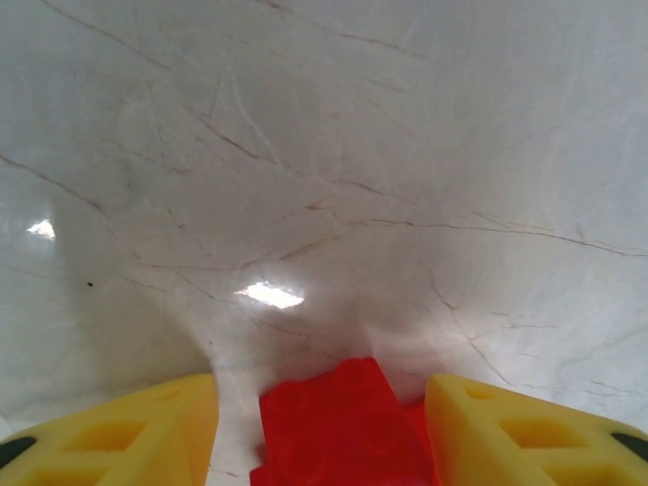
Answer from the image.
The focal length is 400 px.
distance pixel (148,227) to the red studded brick seen at (344,425) (cm) = 5.8
estimated depth of the red studded brick seen at (344,425) (cm) = 8.7
pixel (502,201) depth (cm) = 9.2
measured depth of pixel (148,227) (cm) = 7.3
estimated depth of pixel (430,361) (cm) = 11.1
pixel (42,110) depth (from camera) (cm) = 6.0
pixel (36,156) camera depth (cm) = 6.3
